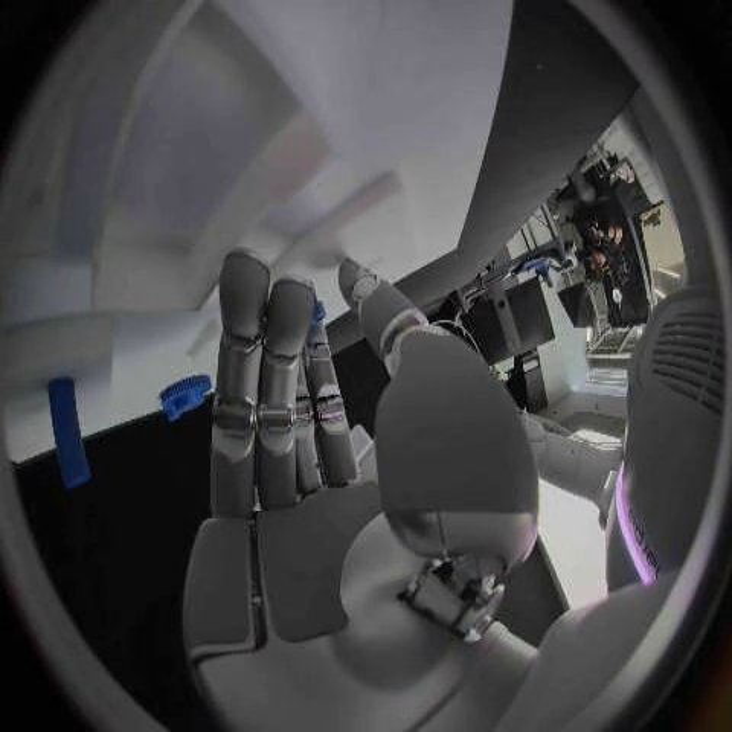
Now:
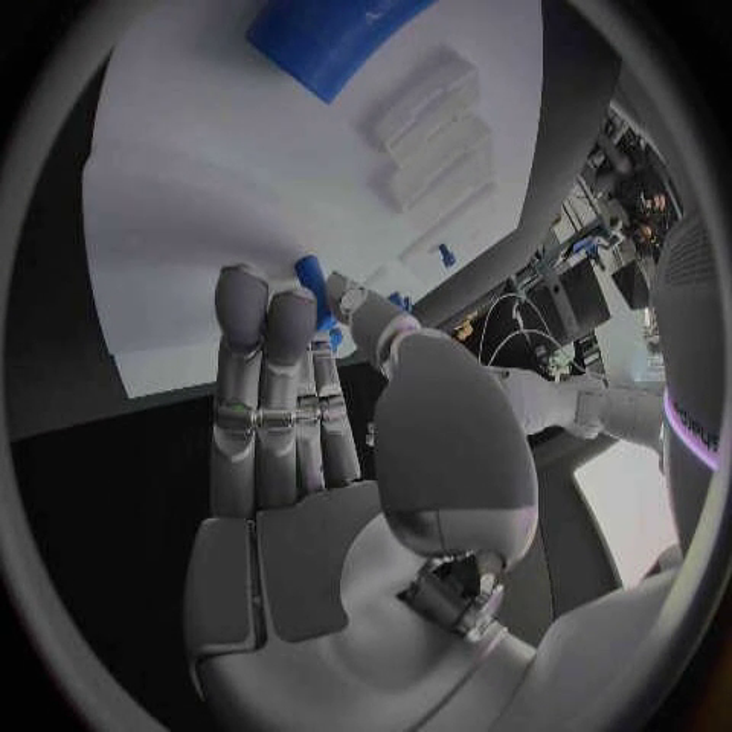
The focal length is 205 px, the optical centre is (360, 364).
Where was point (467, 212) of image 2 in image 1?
[342, 232]
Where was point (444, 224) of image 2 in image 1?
[295, 256]
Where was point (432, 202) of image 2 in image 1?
[239, 227]
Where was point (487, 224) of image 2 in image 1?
[400, 245]
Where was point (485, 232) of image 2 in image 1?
[401, 254]
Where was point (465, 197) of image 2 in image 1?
[330, 205]
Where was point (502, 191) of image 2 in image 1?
[423, 193]
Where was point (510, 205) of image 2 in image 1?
[442, 217]
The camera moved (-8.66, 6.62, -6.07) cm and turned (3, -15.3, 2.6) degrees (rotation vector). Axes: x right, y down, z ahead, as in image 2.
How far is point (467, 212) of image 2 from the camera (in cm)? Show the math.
Match in image 1: (342, 232)
Lens distortion: too large to triangulate
Depth by eye ≈ 15.7 cm
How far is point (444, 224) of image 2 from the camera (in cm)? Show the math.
Match in image 1: (295, 256)
Lens distortion: too large to triangulate
Depth by eye ≈ 16.5 cm
